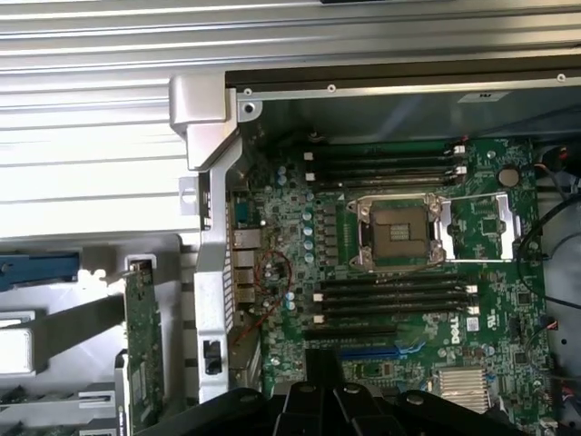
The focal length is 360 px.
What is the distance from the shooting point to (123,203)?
1.258ft

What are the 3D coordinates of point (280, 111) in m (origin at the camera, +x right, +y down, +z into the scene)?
(-0.007, -0.077, 0.247)

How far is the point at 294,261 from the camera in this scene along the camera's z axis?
0.359 m

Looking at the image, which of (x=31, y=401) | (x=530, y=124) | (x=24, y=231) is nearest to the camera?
(x=530, y=124)

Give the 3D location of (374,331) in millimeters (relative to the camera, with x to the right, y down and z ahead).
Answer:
(82, 106, 347)

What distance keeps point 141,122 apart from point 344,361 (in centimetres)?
33.0

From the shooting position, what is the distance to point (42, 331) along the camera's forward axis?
0.242 m

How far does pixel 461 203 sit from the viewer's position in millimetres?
360

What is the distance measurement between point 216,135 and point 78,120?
0.264 metres

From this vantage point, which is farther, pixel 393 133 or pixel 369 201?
pixel 369 201

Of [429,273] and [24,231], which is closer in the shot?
[429,273]

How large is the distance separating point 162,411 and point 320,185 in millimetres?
269

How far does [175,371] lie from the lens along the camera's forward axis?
368mm

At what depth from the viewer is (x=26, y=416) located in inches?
14.26

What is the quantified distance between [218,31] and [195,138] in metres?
0.237

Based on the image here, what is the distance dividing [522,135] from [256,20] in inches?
11.96

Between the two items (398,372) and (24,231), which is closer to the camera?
(398,372)

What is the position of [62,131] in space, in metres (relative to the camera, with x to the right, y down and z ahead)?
(-0.250, -0.100, 0.389)

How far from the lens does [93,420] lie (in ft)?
1.177

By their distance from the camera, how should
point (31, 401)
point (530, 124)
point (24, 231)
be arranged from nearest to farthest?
point (530, 124)
point (31, 401)
point (24, 231)

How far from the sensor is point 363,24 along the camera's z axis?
1.262ft

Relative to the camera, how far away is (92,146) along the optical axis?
387 mm

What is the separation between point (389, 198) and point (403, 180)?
0.023 metres
